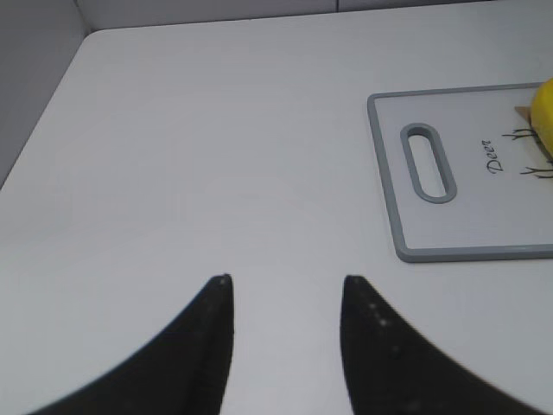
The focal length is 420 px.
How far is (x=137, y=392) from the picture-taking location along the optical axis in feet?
0.22

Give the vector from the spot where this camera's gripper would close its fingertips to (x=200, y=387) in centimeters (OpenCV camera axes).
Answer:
(-1.7, 0.5, -3.8)

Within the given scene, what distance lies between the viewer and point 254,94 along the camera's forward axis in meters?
0.54

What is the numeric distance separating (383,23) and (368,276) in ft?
1.34

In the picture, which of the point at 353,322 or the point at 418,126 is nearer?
the point at 353,322

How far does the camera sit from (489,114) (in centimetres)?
47.2

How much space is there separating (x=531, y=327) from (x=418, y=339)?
307mm

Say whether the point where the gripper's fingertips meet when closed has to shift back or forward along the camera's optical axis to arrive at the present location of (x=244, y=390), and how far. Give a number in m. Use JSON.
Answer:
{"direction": "forward", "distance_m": 0.199}

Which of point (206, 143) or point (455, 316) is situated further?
point (206, 143)

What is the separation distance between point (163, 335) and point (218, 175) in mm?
377

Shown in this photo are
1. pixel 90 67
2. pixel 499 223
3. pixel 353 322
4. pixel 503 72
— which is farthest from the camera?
pixel 90 67

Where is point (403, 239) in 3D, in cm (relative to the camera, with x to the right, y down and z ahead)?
(11.2, 4.0, 38.1)

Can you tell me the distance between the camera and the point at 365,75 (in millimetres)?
544

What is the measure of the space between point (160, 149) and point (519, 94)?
16.39 inches

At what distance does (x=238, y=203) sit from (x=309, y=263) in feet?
0.33

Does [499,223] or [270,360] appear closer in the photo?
[270,360]

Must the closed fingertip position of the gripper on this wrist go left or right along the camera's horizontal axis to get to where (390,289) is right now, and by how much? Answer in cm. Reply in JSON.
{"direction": "right", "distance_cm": 9.2}

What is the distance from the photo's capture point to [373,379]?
8.5 cm

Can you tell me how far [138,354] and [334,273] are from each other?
305mm

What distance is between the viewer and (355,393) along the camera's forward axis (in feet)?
0.34

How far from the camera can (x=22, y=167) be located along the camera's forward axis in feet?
1.61

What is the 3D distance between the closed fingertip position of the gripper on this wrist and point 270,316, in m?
0.24

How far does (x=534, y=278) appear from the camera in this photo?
14.03 inches

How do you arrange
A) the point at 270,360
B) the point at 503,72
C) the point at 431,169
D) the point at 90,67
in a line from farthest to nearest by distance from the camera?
the point at 90,67
the point at 503,72
the point at 431,169
the point at 270,360

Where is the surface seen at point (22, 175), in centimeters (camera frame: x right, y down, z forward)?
(-28.8, -2.1, 48.2)

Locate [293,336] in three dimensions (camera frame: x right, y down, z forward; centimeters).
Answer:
(1.1, 11.4, 34.1)

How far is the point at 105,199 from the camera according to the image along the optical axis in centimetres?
44.9
